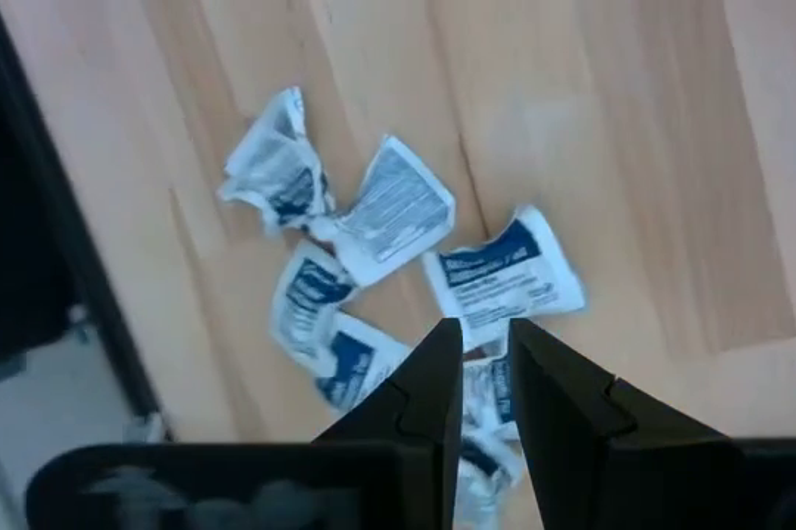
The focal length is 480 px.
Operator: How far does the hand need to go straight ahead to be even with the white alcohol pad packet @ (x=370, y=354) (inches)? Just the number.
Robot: 3.0
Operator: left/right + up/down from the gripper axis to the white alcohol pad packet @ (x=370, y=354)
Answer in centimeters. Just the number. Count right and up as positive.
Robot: [-4.4, -5.1]
